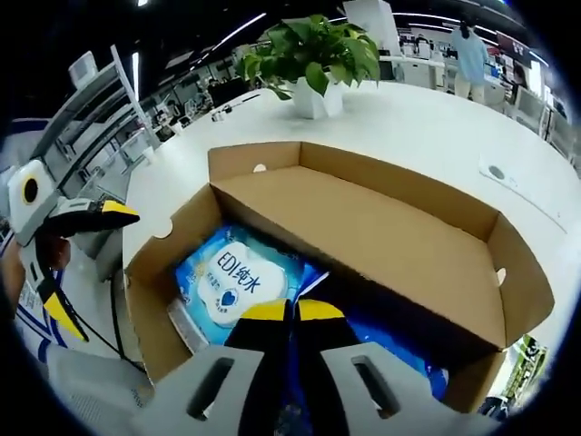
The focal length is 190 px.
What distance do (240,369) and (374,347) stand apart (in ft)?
0.157

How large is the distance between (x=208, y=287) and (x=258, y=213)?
0.092 meters

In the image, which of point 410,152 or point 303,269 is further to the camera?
point 410,152

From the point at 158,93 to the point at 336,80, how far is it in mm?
6922

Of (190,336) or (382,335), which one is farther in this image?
(190,336)

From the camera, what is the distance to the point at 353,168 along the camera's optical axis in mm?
234

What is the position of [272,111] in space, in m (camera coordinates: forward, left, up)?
(0.654, 0.072, 0.396)

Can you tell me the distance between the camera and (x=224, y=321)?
133 millimetres

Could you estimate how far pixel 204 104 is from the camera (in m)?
4.905

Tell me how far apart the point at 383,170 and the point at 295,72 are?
321 mm

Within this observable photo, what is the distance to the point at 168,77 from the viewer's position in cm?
403.9

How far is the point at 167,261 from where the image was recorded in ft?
0.614

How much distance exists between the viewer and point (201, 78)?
4656 mm

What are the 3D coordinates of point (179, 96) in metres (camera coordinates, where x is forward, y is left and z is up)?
(4.644, 3.724, 3.918)

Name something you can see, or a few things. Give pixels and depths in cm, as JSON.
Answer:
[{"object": "white label", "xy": [231, 277], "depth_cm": 16.1}, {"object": "white pot", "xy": [318, 100], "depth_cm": 42.8}]

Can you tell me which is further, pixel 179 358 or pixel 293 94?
pixel 293 94

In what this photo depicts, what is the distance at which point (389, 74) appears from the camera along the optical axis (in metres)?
3.141

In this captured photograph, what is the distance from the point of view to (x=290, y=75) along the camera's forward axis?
360 mm
